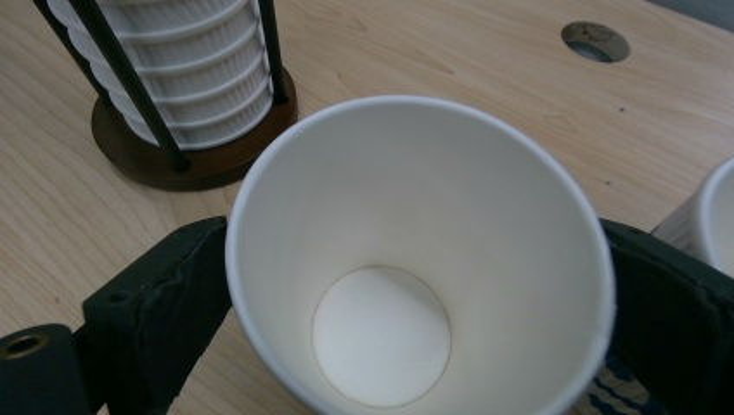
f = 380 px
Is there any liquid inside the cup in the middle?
No, it's empty.

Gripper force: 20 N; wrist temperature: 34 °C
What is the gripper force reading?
The gripper force is 20 N.

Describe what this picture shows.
A gripper with dark fingers is around an empty white cup above a light wooden surface, with a stack of white ridged items in a dark-posted holder behind it.

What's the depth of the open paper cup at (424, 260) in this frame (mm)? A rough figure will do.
126

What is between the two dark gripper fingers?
Cup

